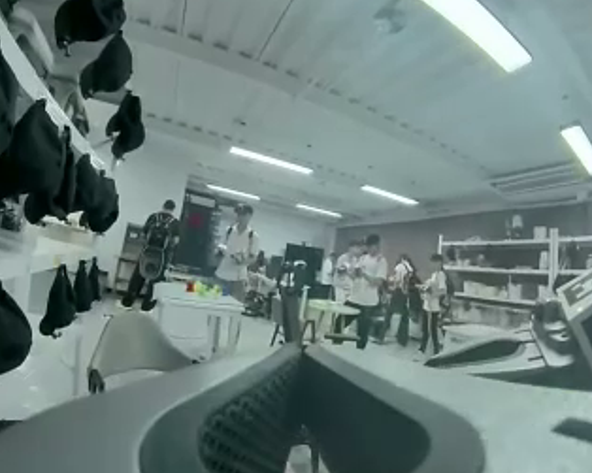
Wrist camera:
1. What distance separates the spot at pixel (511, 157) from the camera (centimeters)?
315 cm.
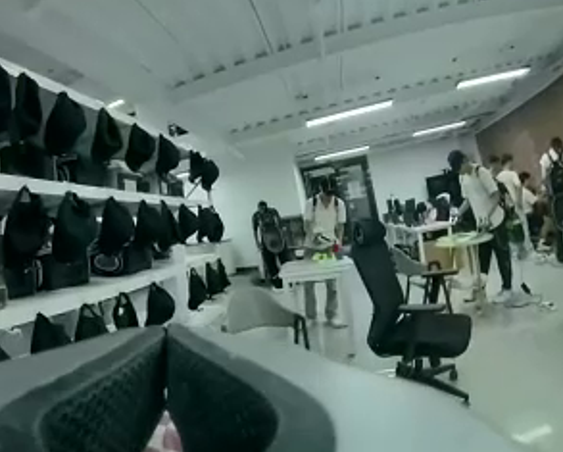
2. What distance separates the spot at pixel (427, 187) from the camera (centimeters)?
530 cm.
